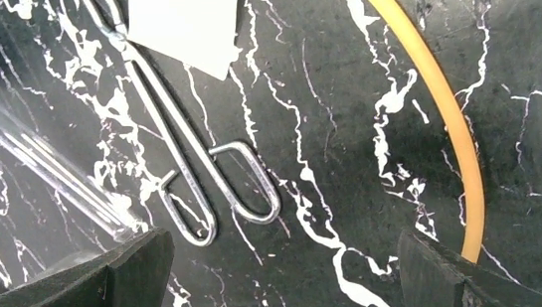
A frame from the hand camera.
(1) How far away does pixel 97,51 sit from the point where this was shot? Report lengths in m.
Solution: 0.254 m.
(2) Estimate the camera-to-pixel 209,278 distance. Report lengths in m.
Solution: 0.273 m.
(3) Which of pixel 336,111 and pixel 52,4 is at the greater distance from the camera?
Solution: Pixel 52,4.
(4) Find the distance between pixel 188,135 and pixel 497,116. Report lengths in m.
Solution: 0.153 m.
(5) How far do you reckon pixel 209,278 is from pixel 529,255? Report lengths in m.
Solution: 0.184 m.
